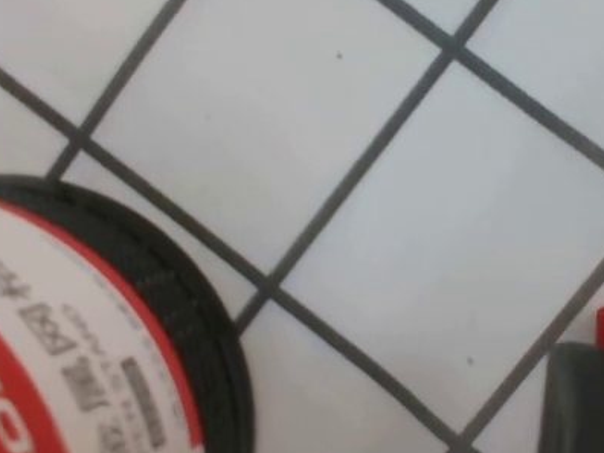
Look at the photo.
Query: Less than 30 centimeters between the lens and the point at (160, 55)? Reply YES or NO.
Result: YES
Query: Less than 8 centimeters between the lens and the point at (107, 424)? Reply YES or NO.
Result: NO
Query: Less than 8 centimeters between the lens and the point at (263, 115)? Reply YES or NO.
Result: NO
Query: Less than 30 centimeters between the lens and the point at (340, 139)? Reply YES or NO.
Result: YES
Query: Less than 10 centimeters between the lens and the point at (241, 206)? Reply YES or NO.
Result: NO
